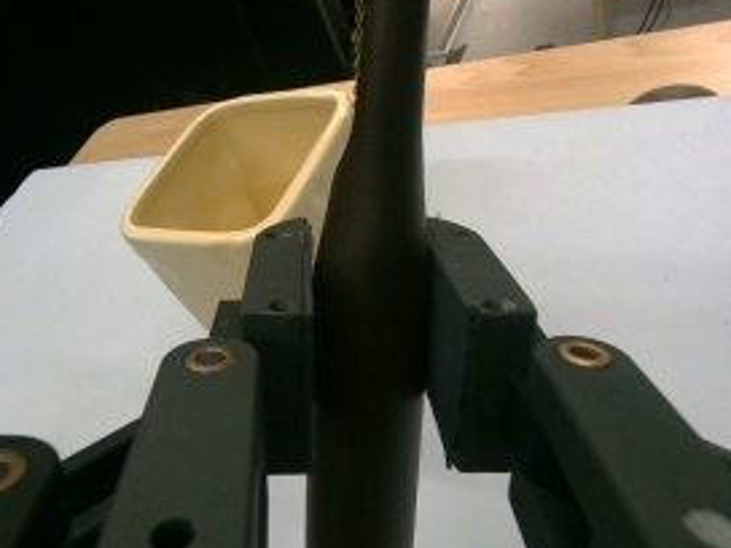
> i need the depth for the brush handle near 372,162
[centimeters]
roughly 9.1 centimeters
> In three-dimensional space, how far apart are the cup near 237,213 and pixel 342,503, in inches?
roughly 8.0 inches
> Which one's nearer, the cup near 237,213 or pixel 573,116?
the cup near 237,213
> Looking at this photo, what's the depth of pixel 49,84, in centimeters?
roughly 121.4 centimeters
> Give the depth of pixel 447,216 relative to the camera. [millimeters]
roughly 325 millimeters
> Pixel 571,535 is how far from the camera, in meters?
roughly 0.070 meters
